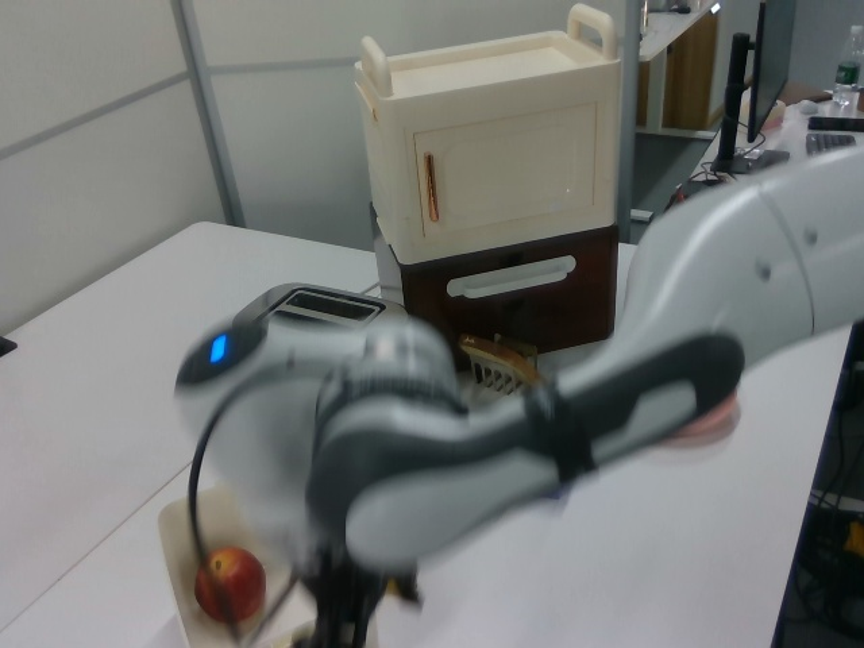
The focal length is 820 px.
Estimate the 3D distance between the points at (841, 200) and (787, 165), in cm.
4.6
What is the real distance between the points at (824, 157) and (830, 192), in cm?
3.5
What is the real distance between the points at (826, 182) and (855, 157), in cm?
2.9
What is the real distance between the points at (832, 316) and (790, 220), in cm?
6.3
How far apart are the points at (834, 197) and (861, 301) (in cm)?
6.3
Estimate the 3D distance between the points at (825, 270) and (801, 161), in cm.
7.6
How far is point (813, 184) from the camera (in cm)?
47.3
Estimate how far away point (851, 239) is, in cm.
45.9
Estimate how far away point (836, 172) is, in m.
0.47
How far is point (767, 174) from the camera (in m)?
0.49
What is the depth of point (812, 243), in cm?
46.1
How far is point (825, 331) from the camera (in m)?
0.49
